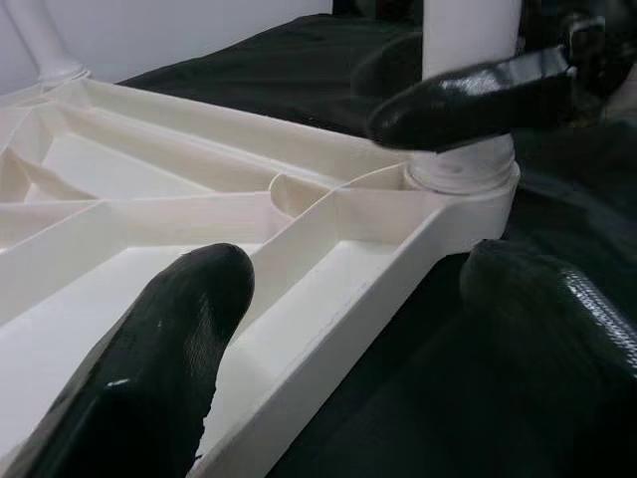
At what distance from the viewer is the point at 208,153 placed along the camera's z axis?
0.136 metres

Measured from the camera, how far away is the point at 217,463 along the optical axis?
2.24 inches

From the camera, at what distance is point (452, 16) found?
7.3 cm

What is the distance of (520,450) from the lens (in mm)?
60
